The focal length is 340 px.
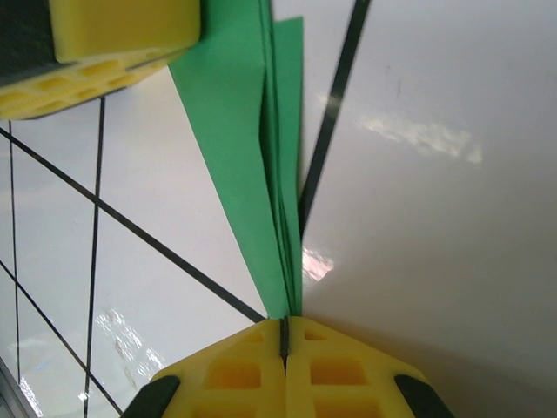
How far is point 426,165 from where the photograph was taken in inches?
2.71

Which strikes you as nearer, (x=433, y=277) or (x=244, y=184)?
(x=433, y=277)

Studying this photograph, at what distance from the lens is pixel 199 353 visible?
7.2cm

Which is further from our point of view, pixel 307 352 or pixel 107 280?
pixel 107 280

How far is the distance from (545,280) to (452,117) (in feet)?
0.110

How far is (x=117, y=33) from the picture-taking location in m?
0.074

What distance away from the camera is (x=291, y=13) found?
3.19 inches

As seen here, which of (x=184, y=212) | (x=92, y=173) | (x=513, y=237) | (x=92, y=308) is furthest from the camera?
(x=92, y=308)

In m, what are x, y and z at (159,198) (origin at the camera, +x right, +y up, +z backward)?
(-0.042, 0.005, -0.123)

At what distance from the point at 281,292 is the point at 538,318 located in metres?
0.056

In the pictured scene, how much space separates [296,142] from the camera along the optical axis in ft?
0.277

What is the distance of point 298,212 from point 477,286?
4.3 cm

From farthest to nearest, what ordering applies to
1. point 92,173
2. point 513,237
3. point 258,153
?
point 92,173
point 258,153
point 513,237

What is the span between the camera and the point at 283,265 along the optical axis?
0.297ft

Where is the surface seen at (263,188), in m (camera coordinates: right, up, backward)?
(-0.004, 0.006, -0.090)

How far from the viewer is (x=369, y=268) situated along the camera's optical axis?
3.13 inches

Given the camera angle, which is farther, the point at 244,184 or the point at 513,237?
the point at 244,184

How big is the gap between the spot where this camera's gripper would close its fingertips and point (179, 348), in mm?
56

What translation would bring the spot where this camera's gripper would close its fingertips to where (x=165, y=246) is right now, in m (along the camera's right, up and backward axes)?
(-0.043, 0.022, -0.032)

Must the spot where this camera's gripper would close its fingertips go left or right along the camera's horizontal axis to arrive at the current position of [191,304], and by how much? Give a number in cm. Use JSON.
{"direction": "left", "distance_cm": 3.3}

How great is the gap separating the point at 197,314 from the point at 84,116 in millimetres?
98

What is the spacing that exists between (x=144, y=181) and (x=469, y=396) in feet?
0.383

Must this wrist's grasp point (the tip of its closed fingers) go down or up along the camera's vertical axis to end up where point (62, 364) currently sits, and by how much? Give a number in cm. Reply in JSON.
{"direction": "down", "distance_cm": 5.8}

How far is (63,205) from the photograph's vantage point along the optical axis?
0.171 metres

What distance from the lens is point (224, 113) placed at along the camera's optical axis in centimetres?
9.4

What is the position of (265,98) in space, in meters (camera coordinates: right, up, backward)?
(-0.003, 0.029, -0.087)

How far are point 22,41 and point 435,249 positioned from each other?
91 mm
